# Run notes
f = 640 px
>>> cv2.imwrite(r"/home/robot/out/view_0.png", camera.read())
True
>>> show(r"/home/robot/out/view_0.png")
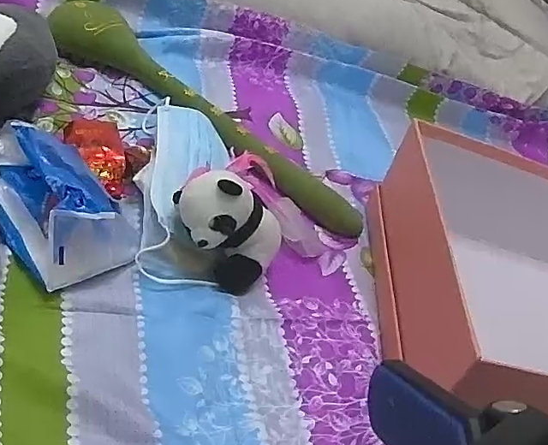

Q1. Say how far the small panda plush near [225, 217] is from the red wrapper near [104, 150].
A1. 147 millimetres

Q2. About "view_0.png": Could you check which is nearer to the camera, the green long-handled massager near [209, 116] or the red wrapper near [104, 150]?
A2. the red wrapper

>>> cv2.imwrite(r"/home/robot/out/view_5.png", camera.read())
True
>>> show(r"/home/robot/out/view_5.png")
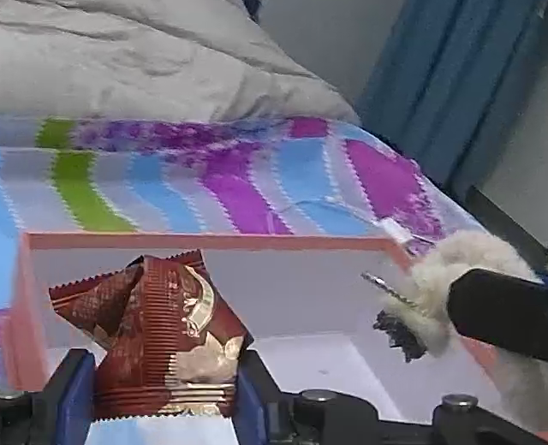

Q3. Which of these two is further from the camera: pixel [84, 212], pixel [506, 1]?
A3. pixel [506, 1]

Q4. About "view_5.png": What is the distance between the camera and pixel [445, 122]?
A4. 2381 millimetres

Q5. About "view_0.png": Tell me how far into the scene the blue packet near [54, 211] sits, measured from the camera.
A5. 450 millimetres

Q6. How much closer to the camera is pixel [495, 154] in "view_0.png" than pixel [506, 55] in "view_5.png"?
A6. 1537 millimetres

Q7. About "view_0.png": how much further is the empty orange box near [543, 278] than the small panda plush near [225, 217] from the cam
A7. 205 millimetres

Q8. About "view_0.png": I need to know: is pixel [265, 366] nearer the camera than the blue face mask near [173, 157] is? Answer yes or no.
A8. yes

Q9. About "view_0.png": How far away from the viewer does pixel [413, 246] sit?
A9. 543 millimetres

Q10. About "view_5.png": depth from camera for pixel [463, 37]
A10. 2271 millimetres

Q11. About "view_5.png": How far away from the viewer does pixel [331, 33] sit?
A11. 2277 millimetres

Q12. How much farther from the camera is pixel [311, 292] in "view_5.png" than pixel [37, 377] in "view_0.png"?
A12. 174 millimetres

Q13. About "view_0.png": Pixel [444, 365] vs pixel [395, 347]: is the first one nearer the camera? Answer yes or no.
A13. yes

